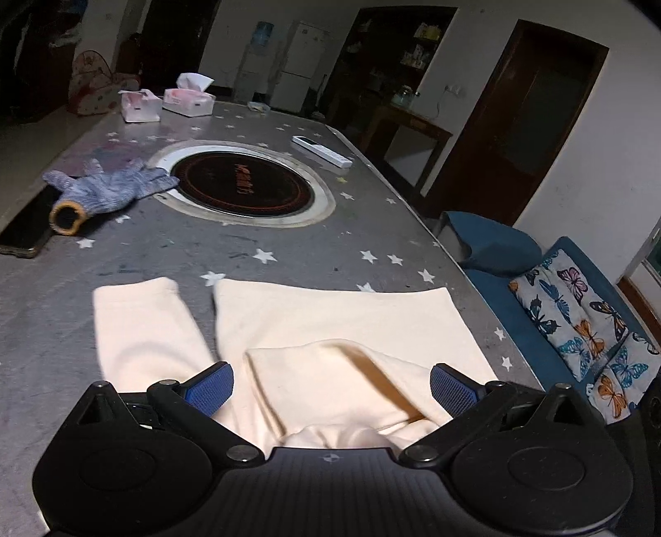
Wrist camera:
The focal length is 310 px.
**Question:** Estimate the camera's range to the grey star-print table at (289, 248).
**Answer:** It's 354 millimetres away.

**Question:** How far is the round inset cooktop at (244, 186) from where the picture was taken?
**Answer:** It's roughly 440 millimetres from the lens.

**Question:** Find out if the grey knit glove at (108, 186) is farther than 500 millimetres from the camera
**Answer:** nope

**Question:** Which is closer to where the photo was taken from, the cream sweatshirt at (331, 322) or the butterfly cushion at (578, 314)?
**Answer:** It looks like the cream sweatshirt is nearer.

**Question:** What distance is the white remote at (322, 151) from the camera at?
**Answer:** Somewhere near 648 millimetres.

